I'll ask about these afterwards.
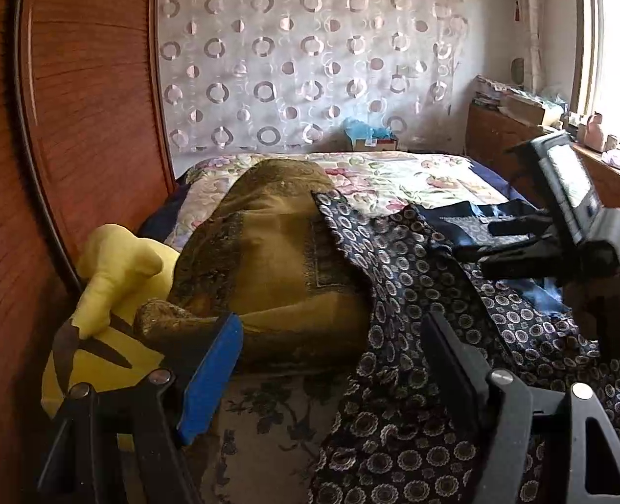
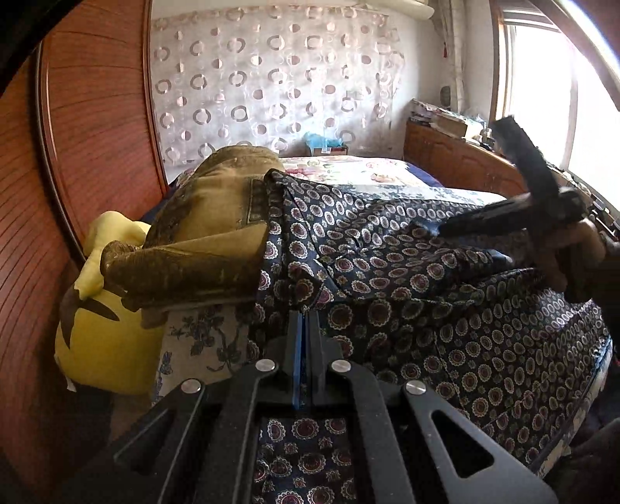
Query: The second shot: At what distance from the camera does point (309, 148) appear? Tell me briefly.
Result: Roughly 5.9 feet.
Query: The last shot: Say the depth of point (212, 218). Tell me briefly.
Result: Roughly 0.6 feet from the viewpoint.
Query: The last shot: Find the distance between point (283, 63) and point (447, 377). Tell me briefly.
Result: Best guess: 6.8 feet.
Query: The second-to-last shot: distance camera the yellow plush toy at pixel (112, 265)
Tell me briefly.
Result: I'd estimate 1.2 feet.
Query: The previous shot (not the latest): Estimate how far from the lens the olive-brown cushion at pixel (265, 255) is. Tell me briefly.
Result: The camera is 0.8 feet from the olive-brown cushion at pixel (265, 255).
